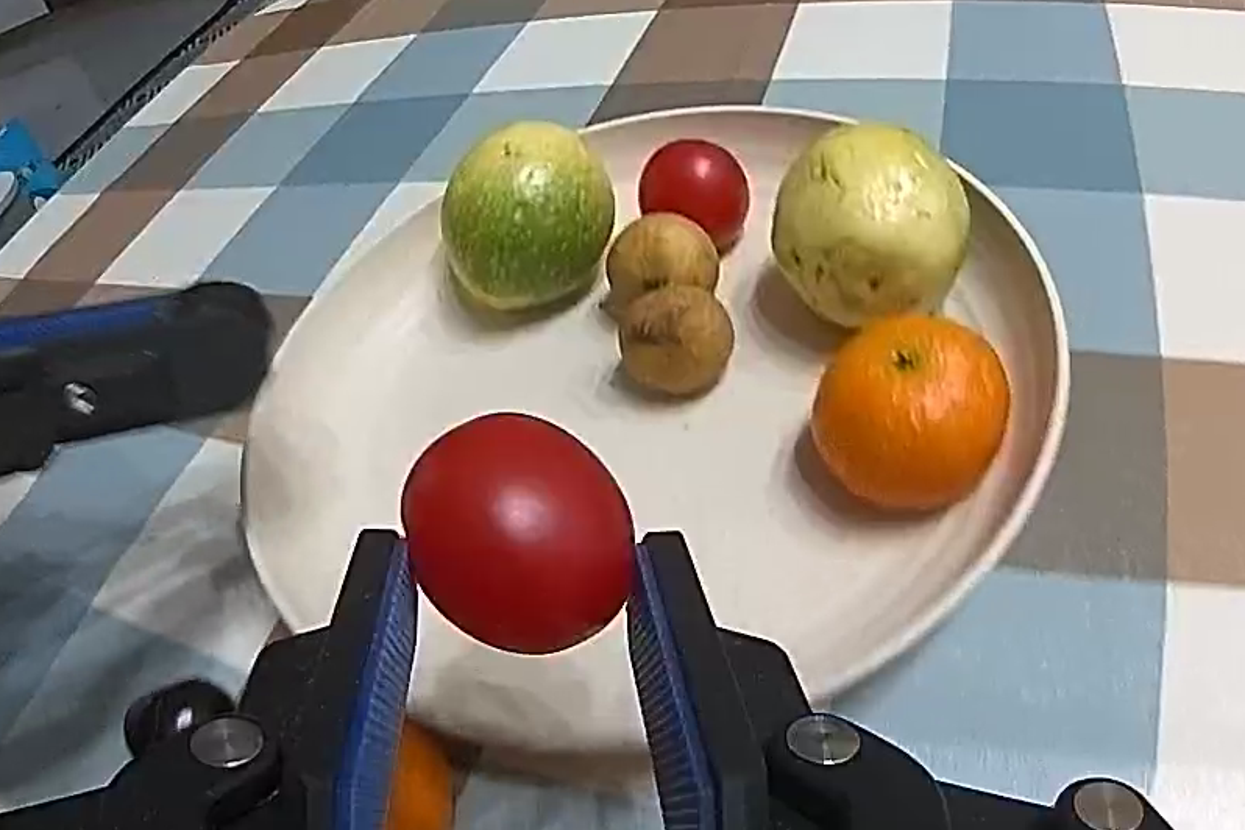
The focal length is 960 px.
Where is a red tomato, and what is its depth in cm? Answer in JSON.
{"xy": [520, 540], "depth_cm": 11.2}
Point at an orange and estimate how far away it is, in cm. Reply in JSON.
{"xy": [910, 414], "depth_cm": 17.0}
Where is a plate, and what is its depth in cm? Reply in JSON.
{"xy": [390, 356], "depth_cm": 27.4}
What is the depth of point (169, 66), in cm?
204.6
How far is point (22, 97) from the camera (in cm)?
242.5
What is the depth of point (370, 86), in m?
0.440
